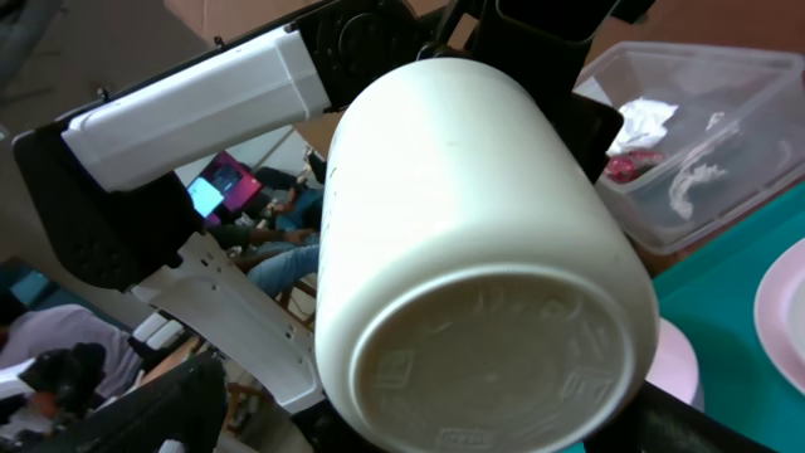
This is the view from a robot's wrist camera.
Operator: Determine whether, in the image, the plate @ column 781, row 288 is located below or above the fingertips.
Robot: Above
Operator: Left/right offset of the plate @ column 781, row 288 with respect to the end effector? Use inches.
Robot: 11.8 inches right
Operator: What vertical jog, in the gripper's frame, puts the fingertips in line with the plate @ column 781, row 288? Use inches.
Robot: 4.2 inches down
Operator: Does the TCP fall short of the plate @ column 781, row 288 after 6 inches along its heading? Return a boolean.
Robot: True
